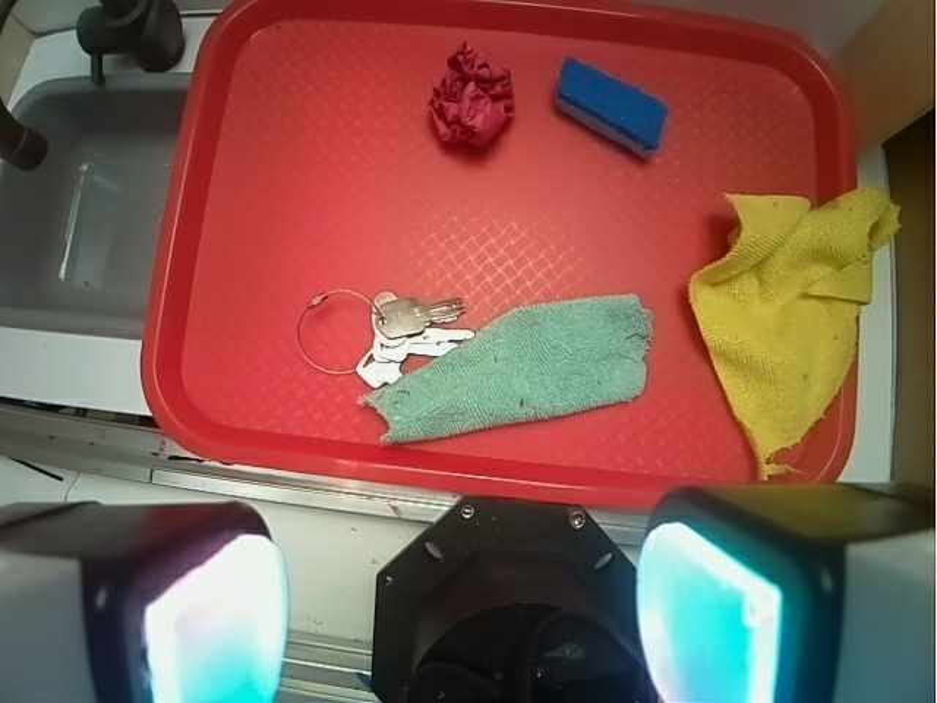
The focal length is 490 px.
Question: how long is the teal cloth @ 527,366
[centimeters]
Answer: Around 17.5 centimetres

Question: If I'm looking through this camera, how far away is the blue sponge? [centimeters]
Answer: Around 30.3 centimetres

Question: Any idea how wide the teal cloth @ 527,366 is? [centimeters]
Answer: Around 6.6 centimetres

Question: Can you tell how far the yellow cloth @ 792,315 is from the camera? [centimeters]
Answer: Around 29.1 centimetres

